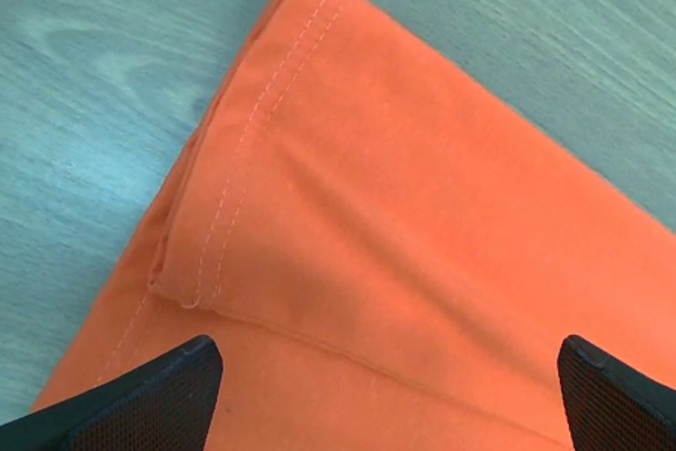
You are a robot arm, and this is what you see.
The depth at the fabric located at <387, 251> is 22.2 cm.
